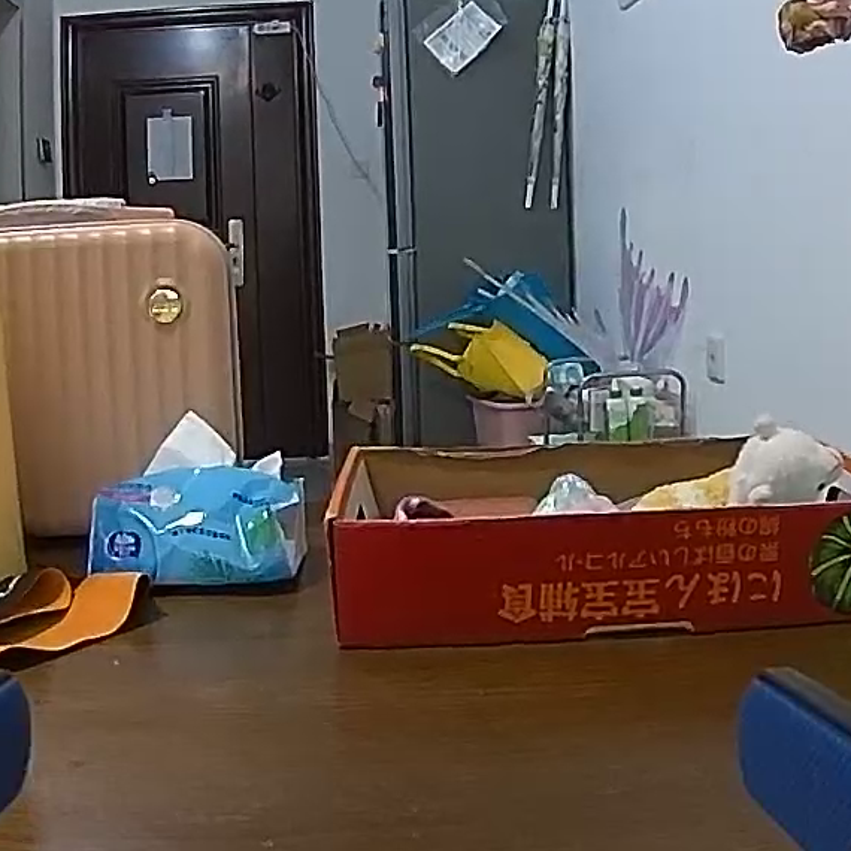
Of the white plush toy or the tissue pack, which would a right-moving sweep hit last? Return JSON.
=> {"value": "the white plush toy"}
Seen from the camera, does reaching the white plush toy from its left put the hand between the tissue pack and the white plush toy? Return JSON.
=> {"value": "yes"}
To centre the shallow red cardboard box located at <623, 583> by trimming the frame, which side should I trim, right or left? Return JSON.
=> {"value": "left"}
